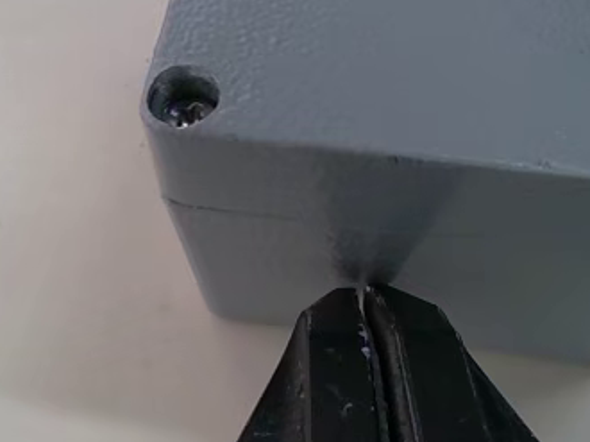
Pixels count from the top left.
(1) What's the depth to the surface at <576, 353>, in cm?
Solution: 10.8
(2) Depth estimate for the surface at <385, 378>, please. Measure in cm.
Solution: 7.5
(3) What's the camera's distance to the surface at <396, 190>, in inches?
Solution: 2.9
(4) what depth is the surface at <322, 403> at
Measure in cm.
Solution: 6.7
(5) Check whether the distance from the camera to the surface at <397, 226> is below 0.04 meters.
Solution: no
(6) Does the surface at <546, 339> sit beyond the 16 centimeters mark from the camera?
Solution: no
